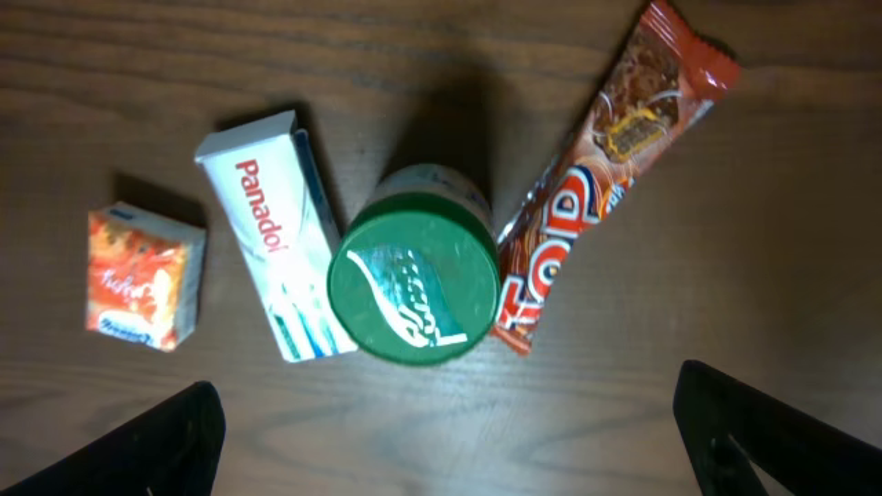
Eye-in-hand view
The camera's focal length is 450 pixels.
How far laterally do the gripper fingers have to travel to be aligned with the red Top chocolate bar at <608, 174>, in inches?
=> 3.0 inches to the right
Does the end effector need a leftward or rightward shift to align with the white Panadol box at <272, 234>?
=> left
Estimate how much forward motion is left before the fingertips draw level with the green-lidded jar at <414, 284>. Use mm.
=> 70 millimetres
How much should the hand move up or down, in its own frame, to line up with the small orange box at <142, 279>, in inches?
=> 1.6 inches down
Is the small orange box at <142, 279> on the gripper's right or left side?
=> left
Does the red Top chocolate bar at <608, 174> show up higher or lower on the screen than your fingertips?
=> higher
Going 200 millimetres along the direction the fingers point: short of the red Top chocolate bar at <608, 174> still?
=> no
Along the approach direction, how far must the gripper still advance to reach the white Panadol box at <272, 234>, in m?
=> 0.134 metres
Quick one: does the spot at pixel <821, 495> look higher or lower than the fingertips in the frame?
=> lower
